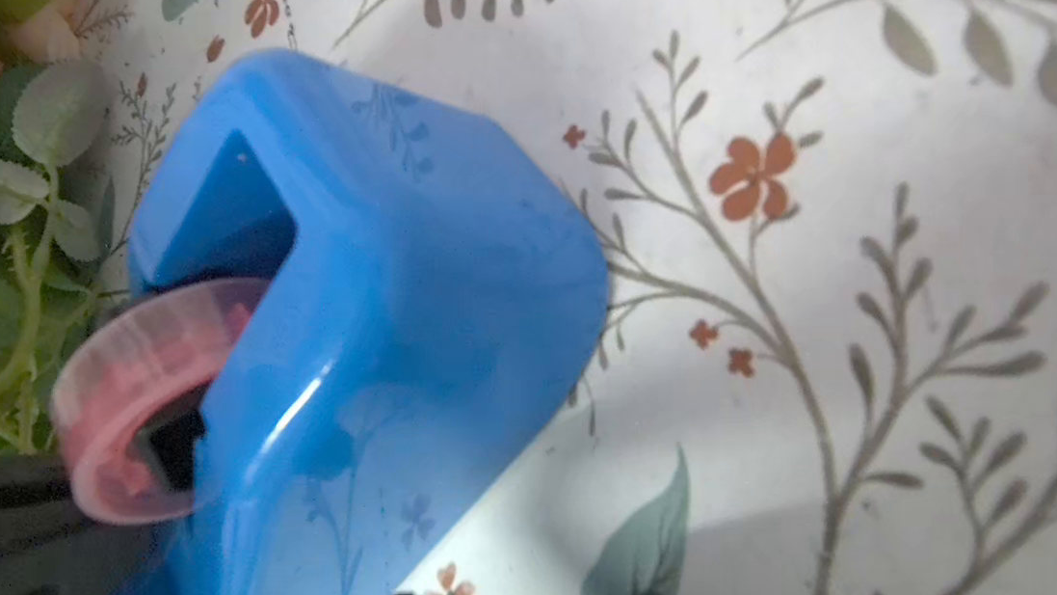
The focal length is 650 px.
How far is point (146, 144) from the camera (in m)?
0.205
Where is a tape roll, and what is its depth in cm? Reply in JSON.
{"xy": [152, 358], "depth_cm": 8.5}
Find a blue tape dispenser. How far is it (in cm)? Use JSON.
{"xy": [352, 345], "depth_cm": 7.4}
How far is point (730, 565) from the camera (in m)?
0.094
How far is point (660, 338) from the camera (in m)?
0.103
